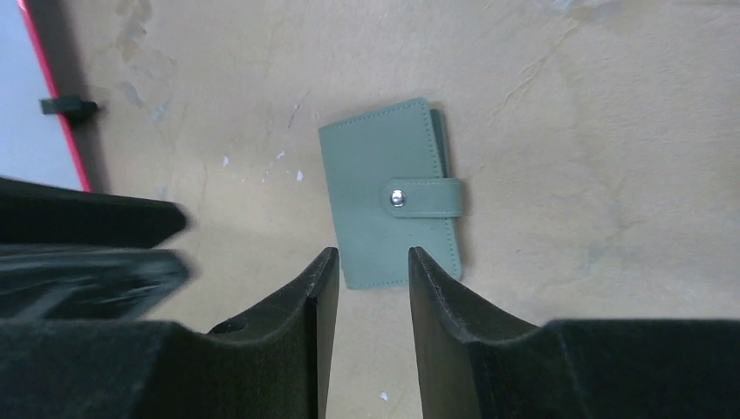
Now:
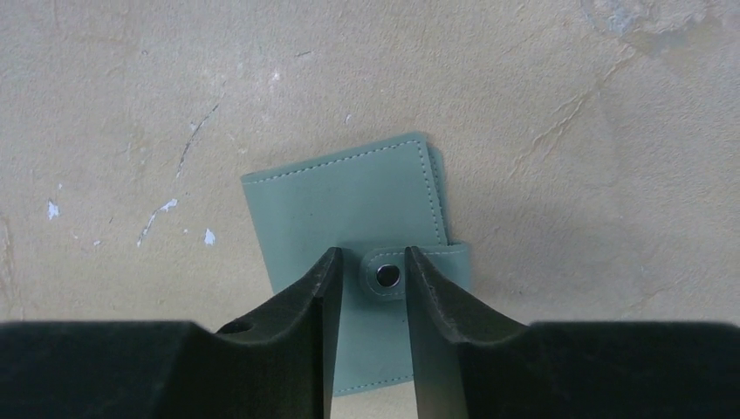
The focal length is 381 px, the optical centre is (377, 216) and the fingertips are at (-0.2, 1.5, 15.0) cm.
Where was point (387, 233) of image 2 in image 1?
[400, 169]
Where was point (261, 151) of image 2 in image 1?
[330, 117]
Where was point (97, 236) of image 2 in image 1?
[243, 176]
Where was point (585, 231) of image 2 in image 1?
[555, 167]
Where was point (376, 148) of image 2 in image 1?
[395, 108]
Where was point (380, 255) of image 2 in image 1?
[394, 184]
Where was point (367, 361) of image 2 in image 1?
[382, 263]
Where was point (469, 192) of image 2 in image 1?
[461, 137]
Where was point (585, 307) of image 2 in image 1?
[563, 236]
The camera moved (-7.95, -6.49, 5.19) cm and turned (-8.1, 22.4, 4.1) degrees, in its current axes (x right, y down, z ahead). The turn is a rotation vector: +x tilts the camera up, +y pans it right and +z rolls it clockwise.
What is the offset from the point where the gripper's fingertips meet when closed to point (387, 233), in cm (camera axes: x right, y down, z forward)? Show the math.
Same point in image 1: (400, 169)
Lens distortion: small
With the camera's turn undone = (400, 169) rotated by (8.1, -22.4, -4.1) degrees = (239, 112)
Disparity in x = 239 − 387 = -148 px
Pixels from centre = 239 − 377 = -138 px
Depth = (focal length × move right − pixels from centre × move ahead) ÷ disparity = (381 × (-7.95) − (-138) × 5.19) ÷ (-148) = (-3028.95 − (-716.22)) ÷ (-148) = -2312.73 ÷ (-148) = 15.6 cm
Right of the camera = (x − centre x) × depth ÷ focal length = (387 − 377) × 15.6 ÷ 381 = 0.4 cm
Down from the camera = (y − centre y) × depth ÷ focal length = (233 − 216) × 15.6 ÷ 381 = 0.7 cm
Offset = (right, down, depth) − fingertips = (0.4, 0.7, 15.6) − (-0.2, 1.5, 15.0) = (0.6, -0.8, 0.6) cm
Between the fingers? maybe
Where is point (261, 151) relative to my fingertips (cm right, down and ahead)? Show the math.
Same point in image 1: (330, 117)
Lens distortion: small
With the camera's turn undone = (330, 117) rotated by (8.1, -22.4, -4.1) degrees = (143, 47)
Disparity in x = 143 − 261 = -118 px
Pixels from centre = 143 − 377 = -234 px
Depth = (focal length × move right − pixels from centre × move ahead) ÷ disparity = (381 × (-7.95) − (-234) × 5.19) ÷ (-118) = (-3028.95 − (-1214.46)) ÷ (-118) = -1814.49 ÷ (-118) = 15.4 cm
Right of the camera = (x − centre x) × depth ÷ focal length = (261 − 377) × 15.4 ÷ 381 = -4.7 cm
Down from the camera = (y − centre y) × depth ÷ focal length = (151 − 216) × 15.4 ÷ 381 = -2.6 cm
Offset = (right, down, depth) − fingertips = (-4.7, -2.6, 15.4) − (-0.2, 1.5, 15.0) = (-4.5, -4.1, 0.4) cm
Between the fingers? no
